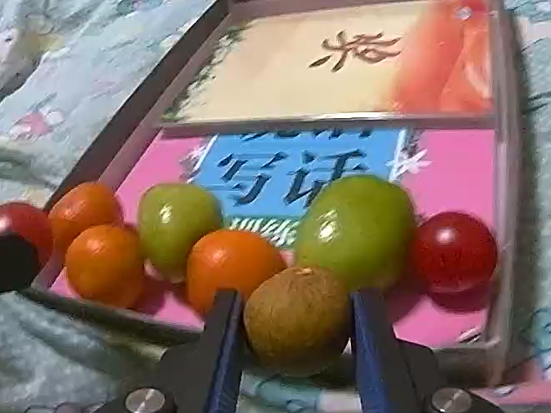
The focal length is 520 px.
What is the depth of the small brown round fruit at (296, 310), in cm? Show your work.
Actual size ≈ 2.4 cm
Edges: (293, 373), (299, 266)
Size in the image = √((299 - 293)² + (373 - 266)²) = 107 px
Distance = focal length × actual size / size in the image = 520 × 2.4 / 107 = 11.7 cm
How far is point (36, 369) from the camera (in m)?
0.207
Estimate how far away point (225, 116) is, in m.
0.304
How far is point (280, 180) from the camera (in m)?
0.262
